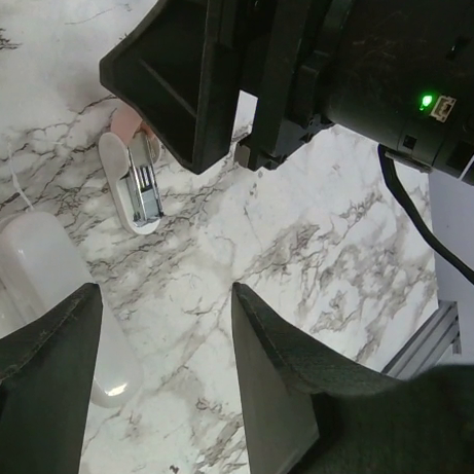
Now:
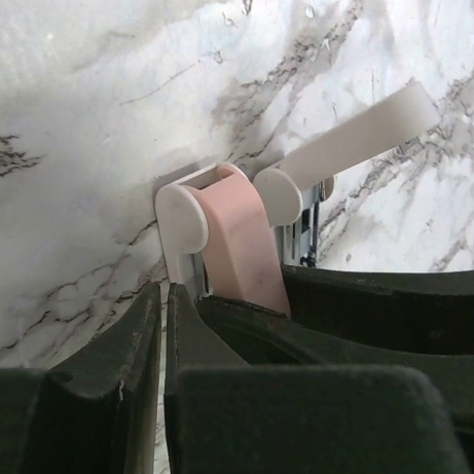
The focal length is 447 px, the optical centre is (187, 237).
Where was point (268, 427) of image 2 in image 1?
on the gripper
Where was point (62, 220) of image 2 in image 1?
[33, 86]
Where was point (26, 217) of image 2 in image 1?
[11, 78]
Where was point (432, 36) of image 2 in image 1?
hidden
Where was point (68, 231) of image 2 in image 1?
[37, 94]
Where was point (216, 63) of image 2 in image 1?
[126, 11]
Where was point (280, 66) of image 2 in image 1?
hidden
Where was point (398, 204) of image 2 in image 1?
hidden
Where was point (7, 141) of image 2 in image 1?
out of view
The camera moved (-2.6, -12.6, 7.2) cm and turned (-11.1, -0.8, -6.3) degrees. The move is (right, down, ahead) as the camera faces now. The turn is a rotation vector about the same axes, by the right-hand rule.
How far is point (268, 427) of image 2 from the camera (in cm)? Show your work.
In image 1: it moves with the camera, so can't triangulate
Depth ≈ 3.1 cm
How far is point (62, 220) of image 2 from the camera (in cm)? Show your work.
In image 1: (33, 86)
Lens distortion: small
Without the rotation = (33, 86) rotated by (11.1, 0.8, 6.3) degrees = (50, -35)
Shift in y = -35 − 220 = -255 px
Pixels from centre = -35 − 237 = -272 px
Depth = (focal length × move down − pixels from centre × move ahead) / shift = (447 × (-12.6) − (-272) × 7.2) / (-255) = (-5632.2 − (-1958.4)) / (-255) = -3673.8 / (-255) = 14.4 cm
